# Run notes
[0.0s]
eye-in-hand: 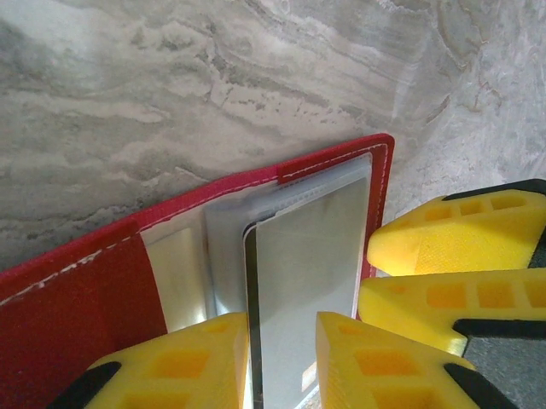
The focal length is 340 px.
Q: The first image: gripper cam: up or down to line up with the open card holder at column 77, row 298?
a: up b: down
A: a: up
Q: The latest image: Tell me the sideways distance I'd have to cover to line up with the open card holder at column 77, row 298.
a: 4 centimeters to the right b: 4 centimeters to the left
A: b: 4 centimeters to the left
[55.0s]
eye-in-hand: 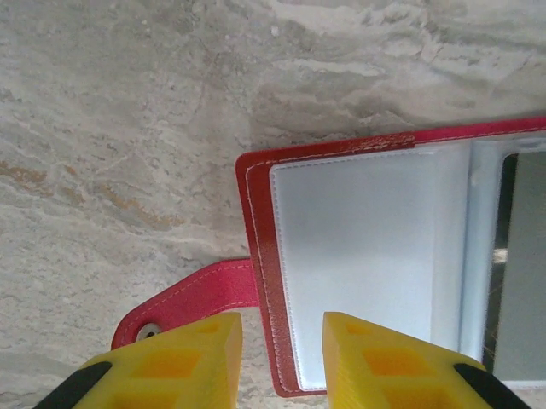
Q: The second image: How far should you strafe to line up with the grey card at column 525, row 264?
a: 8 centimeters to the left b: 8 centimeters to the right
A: b: 8 centimeters to the right
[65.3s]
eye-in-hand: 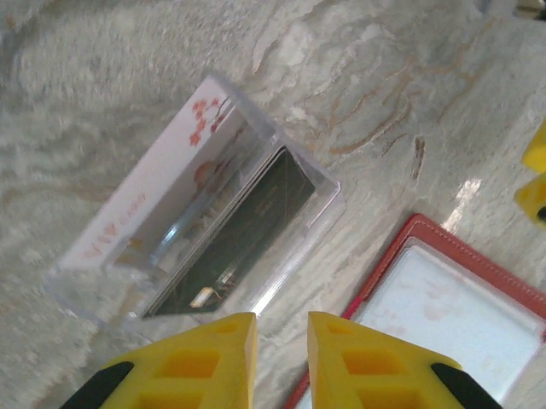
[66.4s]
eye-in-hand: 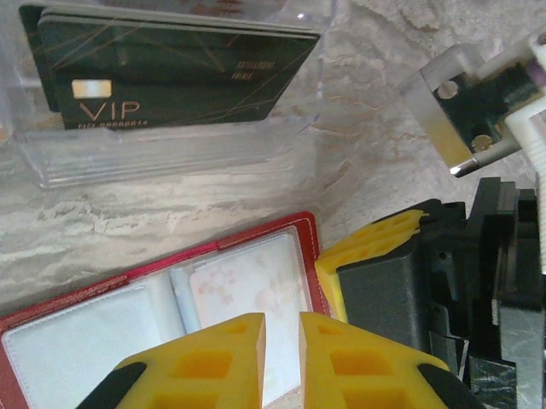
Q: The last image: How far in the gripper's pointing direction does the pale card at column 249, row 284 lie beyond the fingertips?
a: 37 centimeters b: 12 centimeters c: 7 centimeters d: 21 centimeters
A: c: 7 centimeters
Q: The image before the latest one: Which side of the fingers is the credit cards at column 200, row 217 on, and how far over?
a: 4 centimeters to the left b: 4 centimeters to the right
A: a: 4 centimeters to the left
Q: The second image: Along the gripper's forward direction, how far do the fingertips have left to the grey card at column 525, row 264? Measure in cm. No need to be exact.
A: 2 centimeters.
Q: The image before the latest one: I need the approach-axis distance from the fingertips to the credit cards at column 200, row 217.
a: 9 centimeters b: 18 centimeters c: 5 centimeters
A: a: 9 centimeters
